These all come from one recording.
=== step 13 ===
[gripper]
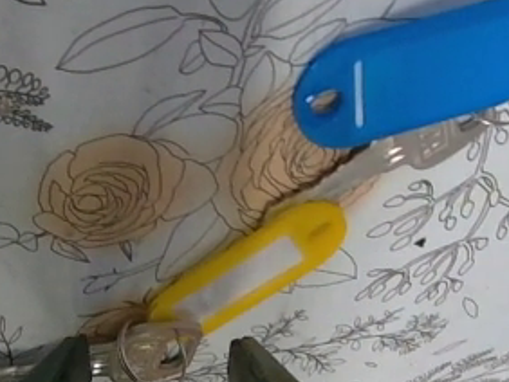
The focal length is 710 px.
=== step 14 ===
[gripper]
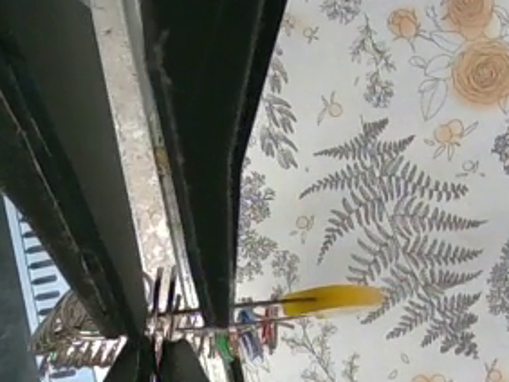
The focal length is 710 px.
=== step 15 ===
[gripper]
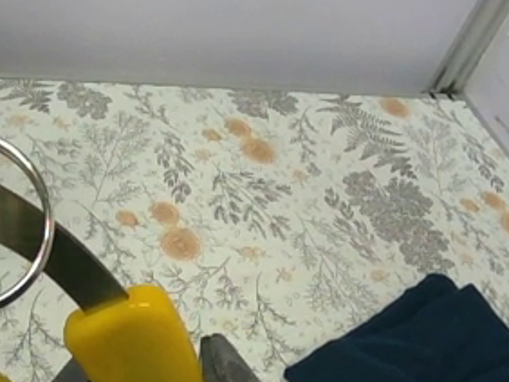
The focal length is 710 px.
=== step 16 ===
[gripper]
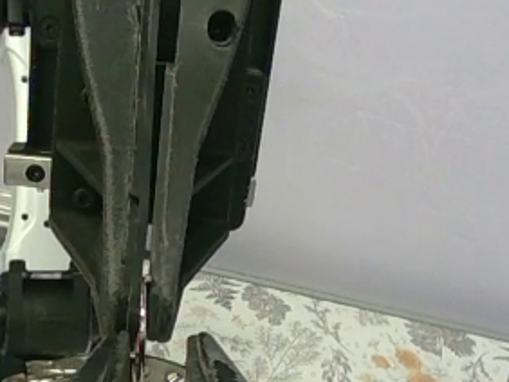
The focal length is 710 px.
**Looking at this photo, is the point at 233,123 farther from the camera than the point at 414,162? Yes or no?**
no

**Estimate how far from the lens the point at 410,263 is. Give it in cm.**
92.6 centimetres

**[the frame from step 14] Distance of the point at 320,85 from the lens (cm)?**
46.0 centimetres

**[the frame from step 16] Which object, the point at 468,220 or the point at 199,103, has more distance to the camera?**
the point at 468,220

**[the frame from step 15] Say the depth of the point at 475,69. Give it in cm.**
103.0 centimetres

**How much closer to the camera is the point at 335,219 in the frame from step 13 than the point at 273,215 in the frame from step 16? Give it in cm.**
73.3 centimetres

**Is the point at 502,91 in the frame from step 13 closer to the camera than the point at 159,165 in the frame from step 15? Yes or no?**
yes

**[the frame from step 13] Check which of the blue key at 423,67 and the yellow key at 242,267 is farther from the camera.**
the yellow key

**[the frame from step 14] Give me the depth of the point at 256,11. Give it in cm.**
8.8 centimetres

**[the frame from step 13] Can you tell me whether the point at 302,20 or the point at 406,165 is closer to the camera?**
the point at 302,20

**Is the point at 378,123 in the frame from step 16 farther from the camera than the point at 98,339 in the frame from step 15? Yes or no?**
yes

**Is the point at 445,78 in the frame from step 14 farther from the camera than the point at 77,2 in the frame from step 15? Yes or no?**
no

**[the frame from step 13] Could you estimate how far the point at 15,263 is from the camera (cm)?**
12.7 centimetres

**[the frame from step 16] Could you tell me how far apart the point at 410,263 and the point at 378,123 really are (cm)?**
20.6 centimetres

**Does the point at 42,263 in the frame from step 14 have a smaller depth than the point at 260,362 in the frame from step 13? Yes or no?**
no

